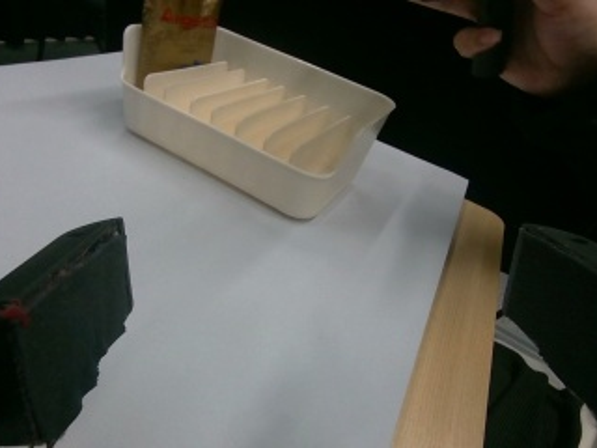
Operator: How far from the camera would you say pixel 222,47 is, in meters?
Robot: That's 0.437 m.
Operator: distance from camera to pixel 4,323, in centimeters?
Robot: 5.2 cm from the camera.
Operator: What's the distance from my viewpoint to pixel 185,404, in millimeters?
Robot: Maybe 193 mm.
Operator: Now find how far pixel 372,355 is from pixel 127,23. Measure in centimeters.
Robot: 149.5 cm
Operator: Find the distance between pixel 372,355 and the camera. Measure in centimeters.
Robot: 25.3 cm.
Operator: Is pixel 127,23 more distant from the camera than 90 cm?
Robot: Yep
